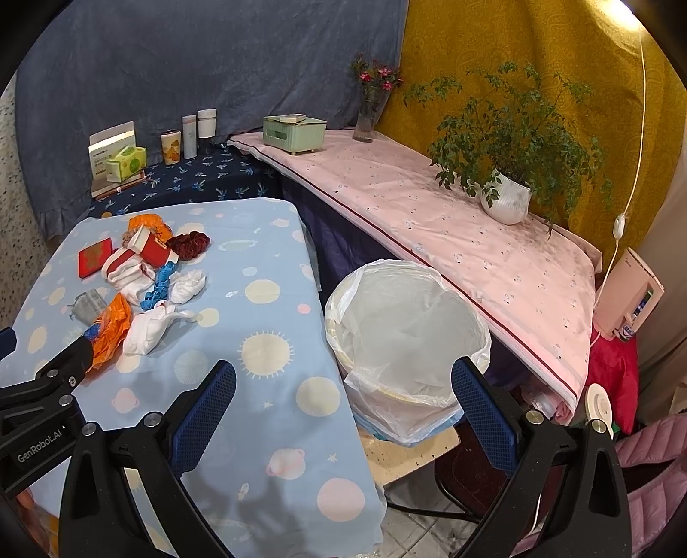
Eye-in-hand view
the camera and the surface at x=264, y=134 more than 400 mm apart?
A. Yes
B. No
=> A
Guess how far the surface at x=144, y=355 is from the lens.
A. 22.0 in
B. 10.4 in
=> B
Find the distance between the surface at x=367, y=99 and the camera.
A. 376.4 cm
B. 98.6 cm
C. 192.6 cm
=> B
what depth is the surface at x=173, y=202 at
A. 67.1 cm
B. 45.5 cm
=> A
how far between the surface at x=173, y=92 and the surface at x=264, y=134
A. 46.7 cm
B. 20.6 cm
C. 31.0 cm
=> A
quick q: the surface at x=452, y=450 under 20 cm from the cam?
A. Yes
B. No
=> B
